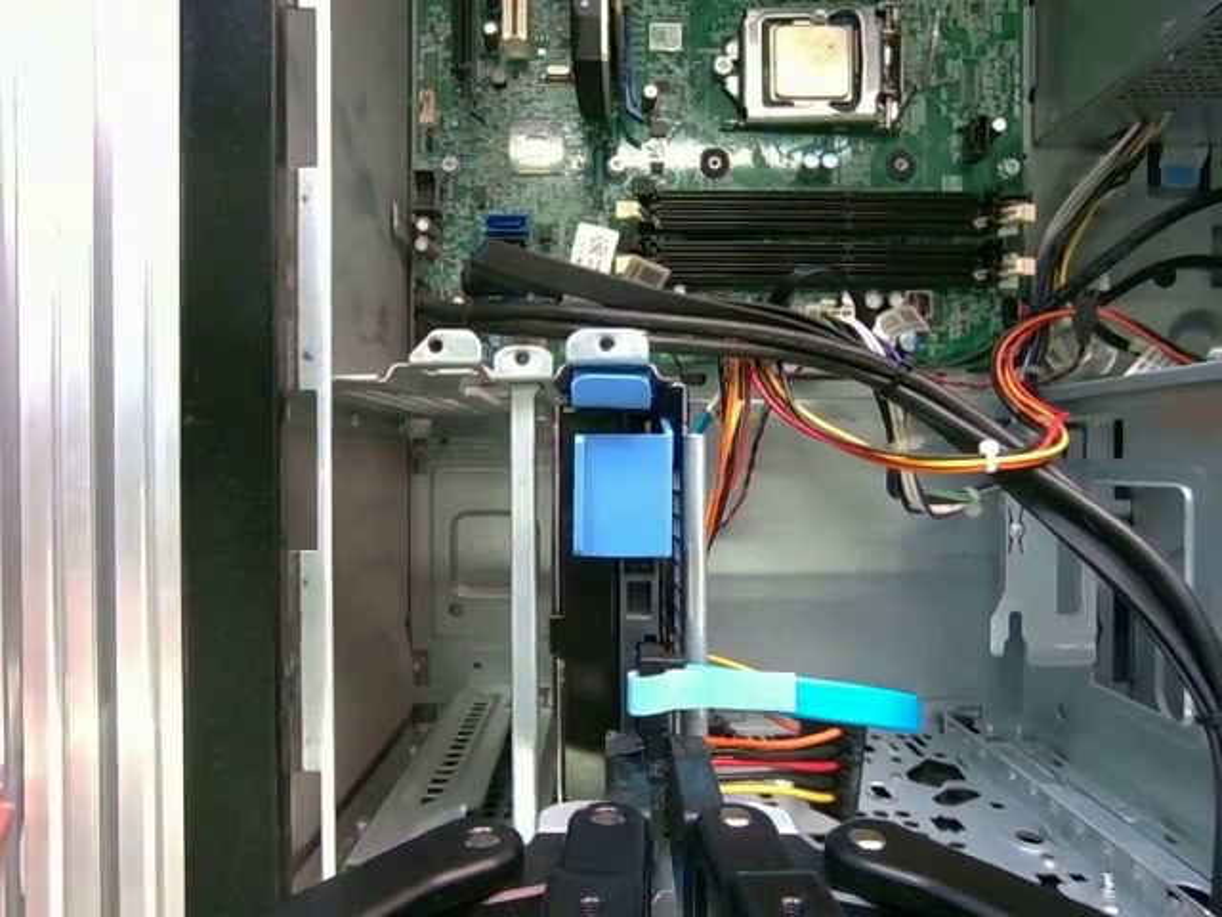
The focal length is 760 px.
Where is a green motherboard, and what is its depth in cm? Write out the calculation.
Location: (506, 144)
Endpoints: (415, 145), (1022, 145)
Size in pixels = 1022 - 415 = 607 px
Physical size ≈ 24.3 cm
Depth = focal length × physical size / size in pixels = 760 × 24.3 / 607 = 30.4 cm
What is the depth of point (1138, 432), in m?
0.24
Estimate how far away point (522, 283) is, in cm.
24.0
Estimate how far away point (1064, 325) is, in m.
0.28
